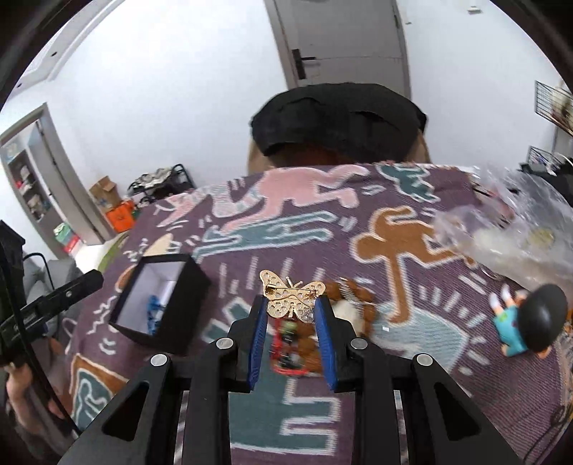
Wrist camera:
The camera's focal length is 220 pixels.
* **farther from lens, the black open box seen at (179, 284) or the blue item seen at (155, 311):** blue item
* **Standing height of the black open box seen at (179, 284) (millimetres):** 59
